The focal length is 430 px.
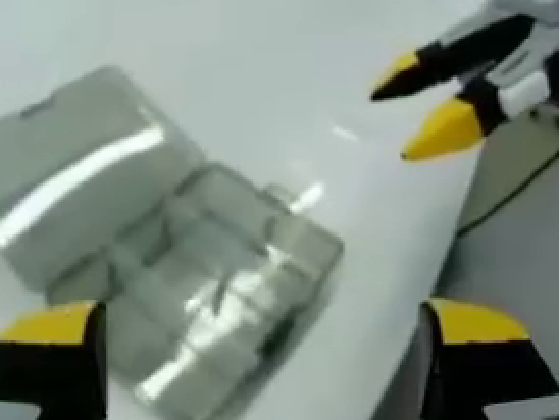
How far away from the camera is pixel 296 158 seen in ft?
1.35

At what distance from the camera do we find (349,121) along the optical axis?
18.51 inches

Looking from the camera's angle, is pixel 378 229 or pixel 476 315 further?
pixel 378 229

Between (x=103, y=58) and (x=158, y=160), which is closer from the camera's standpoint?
(x=158, y=160)

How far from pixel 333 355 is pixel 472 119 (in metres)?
0.18

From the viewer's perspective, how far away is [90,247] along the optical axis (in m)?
0.26

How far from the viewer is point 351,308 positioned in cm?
31.8

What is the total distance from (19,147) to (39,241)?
0.230 ft

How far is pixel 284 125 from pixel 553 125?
7.780 feet

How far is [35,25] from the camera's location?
460 mm

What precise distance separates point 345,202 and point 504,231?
0.14 metres

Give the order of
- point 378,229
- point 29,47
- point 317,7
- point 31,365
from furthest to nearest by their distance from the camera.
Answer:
point 317,7 → point 29,47 → point 378,229 → point 31,365

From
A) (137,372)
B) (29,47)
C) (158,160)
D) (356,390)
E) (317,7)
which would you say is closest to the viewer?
(137,372)

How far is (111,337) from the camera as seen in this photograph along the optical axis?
0.852ft

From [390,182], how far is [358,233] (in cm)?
8.1

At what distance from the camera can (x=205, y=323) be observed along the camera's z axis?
9.27 inches

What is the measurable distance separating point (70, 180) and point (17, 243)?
60 mm

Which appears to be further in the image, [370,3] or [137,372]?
[370,3]

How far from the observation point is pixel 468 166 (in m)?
0.47

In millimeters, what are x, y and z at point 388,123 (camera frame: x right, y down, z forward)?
(126, -97, 482)

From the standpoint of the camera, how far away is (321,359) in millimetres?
287

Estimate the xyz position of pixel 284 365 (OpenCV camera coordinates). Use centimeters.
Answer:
(0.4, 10.5, 27.8)

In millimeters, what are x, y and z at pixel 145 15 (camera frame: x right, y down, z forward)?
(-183, -261, 527)
